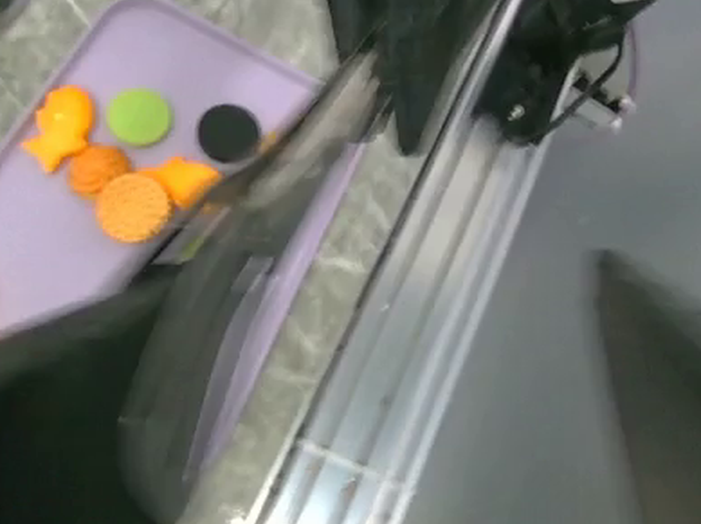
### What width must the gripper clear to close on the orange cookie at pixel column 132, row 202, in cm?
Maybe 4.7 cm.

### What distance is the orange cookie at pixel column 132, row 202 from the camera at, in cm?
It's about 47.7 cm away.

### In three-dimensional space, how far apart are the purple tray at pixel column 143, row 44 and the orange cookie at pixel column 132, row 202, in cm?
It comes to 13.2 cm.

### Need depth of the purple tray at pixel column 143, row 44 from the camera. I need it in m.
About 0.533 m from the camera.

